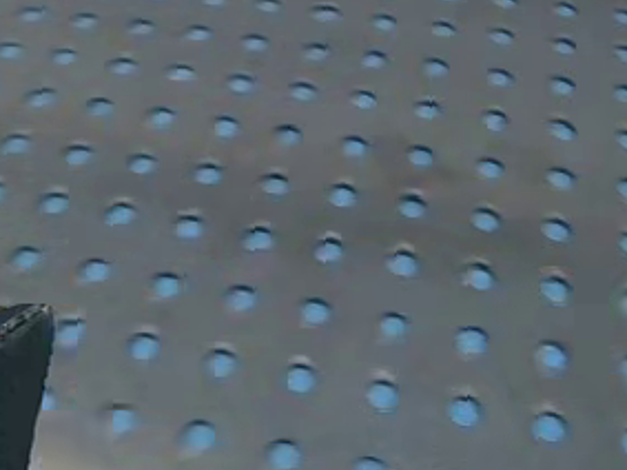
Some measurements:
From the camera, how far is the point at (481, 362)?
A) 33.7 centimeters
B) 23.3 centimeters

B)

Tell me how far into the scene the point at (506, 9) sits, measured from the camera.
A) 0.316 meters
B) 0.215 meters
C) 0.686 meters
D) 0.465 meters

A)

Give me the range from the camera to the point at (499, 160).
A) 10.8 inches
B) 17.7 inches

A)

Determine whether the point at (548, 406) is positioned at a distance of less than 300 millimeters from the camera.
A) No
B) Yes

B)

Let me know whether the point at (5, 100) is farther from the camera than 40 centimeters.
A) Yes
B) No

B)

